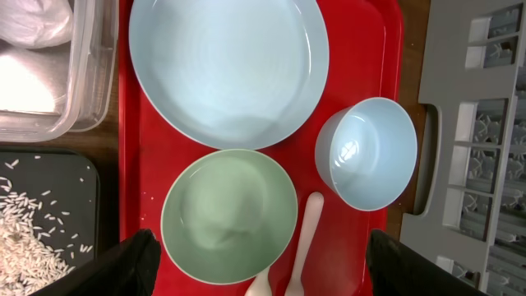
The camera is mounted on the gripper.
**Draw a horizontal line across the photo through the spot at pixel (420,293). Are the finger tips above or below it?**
Above.

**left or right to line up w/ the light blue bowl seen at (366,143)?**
Right.

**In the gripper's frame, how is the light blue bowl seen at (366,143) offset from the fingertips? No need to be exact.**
Right: 13 cm / down: 6 cm / forward: 22 cm.

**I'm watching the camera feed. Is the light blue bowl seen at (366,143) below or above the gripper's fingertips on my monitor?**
Above.

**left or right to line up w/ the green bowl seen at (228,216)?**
Left.

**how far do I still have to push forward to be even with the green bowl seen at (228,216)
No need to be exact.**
14 cm.

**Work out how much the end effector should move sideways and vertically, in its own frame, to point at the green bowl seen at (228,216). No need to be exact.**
Left: 3 cm / down: 11 cm.

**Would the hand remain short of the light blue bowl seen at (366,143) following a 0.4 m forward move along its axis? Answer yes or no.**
No.

